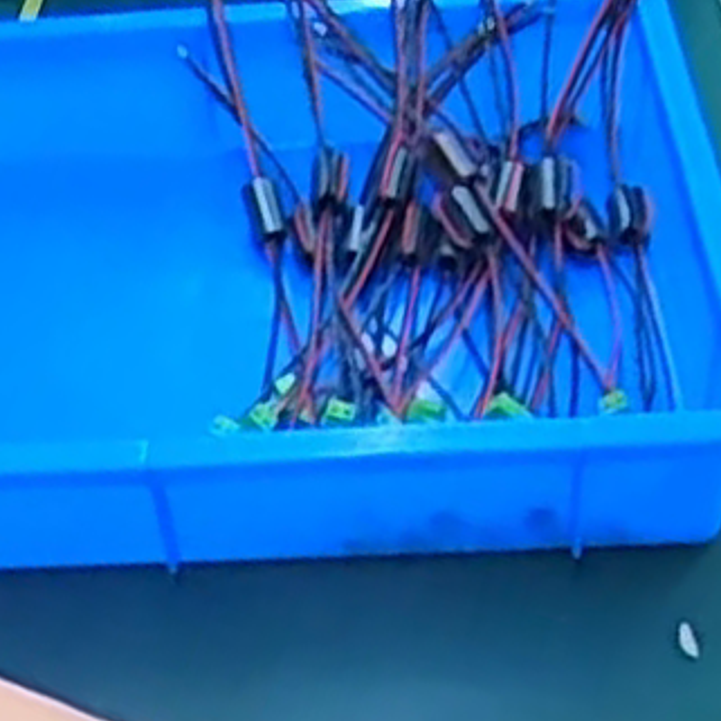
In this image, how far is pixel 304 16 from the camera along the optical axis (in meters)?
0.693

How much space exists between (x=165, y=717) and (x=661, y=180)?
30.2 centimetres

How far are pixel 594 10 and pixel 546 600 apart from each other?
0.285 m

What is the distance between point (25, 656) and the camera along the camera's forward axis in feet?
1.824

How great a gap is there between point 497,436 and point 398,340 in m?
0.136

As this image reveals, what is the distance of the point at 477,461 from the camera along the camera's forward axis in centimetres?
52.3

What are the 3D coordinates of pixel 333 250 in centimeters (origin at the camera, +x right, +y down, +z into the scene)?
(-1.2, -4.9, 66.8)

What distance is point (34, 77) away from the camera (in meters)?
0.709

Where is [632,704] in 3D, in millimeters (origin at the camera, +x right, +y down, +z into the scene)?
(94, 119, 553)

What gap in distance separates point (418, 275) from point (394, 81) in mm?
96

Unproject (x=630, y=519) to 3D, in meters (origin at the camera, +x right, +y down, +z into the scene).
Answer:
(0.095, 0.056, 0.558)

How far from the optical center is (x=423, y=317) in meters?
0.661

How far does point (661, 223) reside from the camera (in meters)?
0.652

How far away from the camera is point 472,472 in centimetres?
52.9

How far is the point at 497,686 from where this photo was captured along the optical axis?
55.7cm

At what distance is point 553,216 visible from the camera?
0.669 metres

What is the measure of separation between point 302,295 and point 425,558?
0.142m
